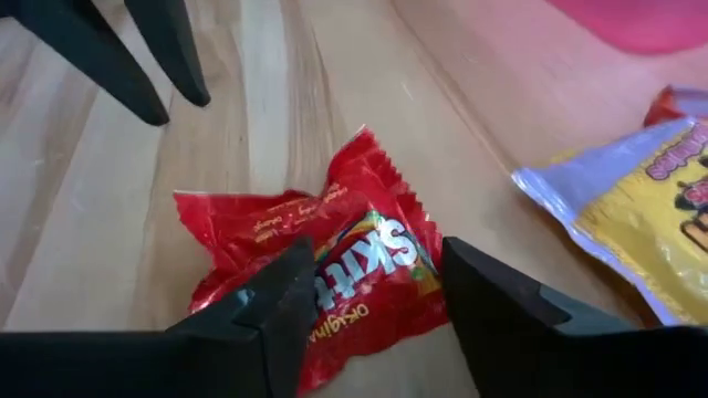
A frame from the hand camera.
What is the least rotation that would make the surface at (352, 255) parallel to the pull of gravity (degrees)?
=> 78
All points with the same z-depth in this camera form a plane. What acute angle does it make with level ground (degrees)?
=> 38
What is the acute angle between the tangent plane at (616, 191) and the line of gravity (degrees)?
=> 70
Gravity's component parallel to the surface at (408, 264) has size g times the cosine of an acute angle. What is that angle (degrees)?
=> 69
